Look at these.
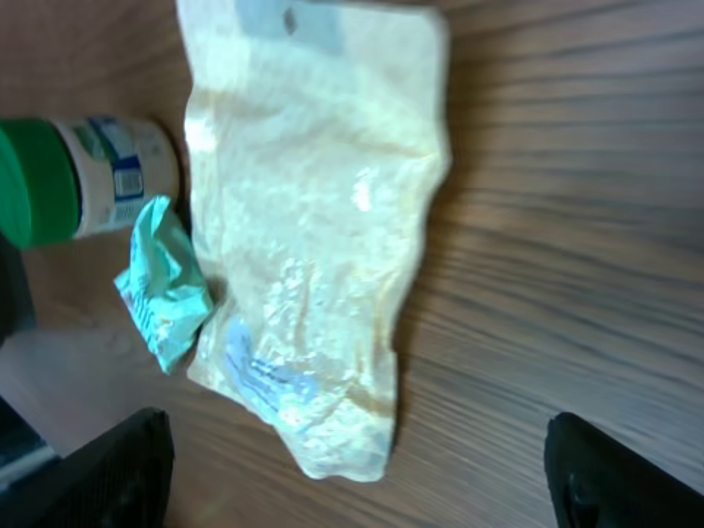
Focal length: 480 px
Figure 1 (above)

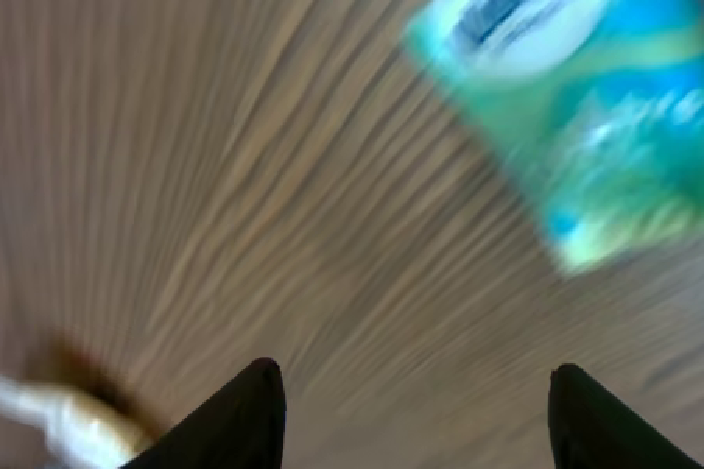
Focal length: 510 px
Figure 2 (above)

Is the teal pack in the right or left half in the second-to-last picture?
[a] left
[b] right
a
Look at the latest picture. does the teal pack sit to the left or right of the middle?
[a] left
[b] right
b
